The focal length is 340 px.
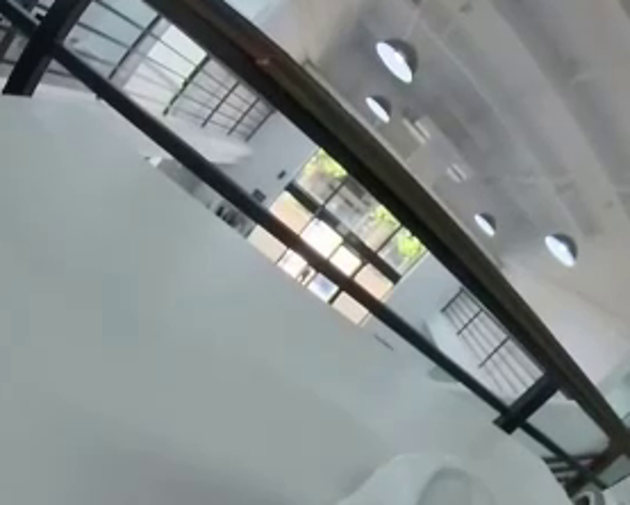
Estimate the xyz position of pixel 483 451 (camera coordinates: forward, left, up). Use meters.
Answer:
(0.552, -0.317, -0.393)

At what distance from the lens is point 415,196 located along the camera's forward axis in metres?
0.695

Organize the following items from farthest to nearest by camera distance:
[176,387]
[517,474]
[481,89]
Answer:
[481,89], [517,474], [176,387]

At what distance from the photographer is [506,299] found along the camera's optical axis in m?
0.721

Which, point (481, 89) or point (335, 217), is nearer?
point (481, 89)

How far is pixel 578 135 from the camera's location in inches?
157.42

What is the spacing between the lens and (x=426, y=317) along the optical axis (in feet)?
24.095

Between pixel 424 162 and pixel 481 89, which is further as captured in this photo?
pixel 424 162

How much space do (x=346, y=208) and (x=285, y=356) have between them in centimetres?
721.1

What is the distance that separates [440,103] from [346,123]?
248.97 inches

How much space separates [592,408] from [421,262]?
6509 millimetres

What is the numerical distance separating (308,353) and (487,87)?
5880 millimetres

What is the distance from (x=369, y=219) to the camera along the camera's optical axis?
24.440 feet

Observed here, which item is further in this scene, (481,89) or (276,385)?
(481,89)

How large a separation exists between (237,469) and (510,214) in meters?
7.459

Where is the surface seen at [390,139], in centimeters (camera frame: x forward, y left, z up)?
(714.8, -135.2, 228.0)

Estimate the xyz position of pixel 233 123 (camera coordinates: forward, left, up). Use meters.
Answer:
(6.709, 1.488, 2.247)

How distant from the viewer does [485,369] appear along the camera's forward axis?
5.590m

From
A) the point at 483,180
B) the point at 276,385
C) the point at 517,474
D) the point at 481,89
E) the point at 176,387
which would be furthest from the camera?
the point at 483,180

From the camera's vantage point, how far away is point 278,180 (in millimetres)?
7295

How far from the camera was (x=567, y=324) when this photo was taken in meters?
4.565

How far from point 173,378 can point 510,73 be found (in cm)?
562.9

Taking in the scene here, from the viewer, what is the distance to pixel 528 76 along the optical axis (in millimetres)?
4185
